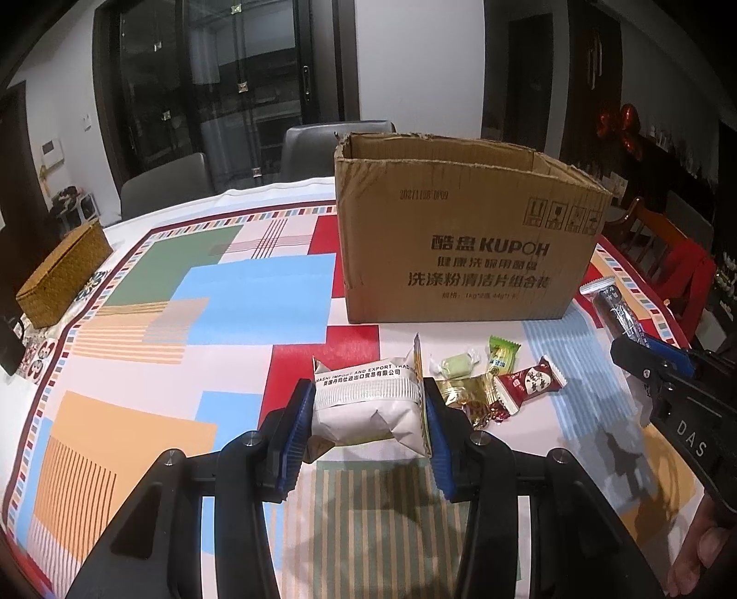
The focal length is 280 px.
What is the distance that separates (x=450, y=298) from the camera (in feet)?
0.764

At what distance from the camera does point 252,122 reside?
3.716ft

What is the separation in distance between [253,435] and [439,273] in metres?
0.180

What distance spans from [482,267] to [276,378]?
189 millimetres

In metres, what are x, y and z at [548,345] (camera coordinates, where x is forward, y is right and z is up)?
(0.233, 0.178, -0.031)

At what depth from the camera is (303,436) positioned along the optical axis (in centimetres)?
8.8

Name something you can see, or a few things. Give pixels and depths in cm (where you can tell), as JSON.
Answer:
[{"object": "gold wrapper", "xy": [465, 392], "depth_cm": 19.6}, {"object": "open cardboard box", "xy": [465, 240], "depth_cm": 19.2}, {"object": "woven box", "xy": [65, 272]}, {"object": "green sachet", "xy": [502, 355], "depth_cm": 21.0}, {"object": "pale green candy", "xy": [454, 365], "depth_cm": 21.5}, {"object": "white pastry packet", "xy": [369, 403], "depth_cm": 9.7}]

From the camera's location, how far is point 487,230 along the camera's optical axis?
0.185 metres

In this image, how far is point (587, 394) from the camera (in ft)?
0.621

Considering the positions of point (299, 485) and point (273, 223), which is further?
point (273, 223)

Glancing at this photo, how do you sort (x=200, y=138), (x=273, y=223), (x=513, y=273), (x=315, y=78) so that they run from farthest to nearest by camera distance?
(x=200, y=138) → (x=315, y=78) → (x=273, y=223) → (x=513, y=273)

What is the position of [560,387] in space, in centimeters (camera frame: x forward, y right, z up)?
(19.0, 16.3, -6.2)

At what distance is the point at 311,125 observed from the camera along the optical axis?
2.487 feet

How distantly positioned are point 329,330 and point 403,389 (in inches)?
6.48

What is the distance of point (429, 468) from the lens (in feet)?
0.546

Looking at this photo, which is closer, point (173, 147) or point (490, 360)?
point (490, 360)

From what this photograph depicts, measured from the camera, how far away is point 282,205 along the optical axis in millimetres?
489

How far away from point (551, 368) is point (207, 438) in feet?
0.930
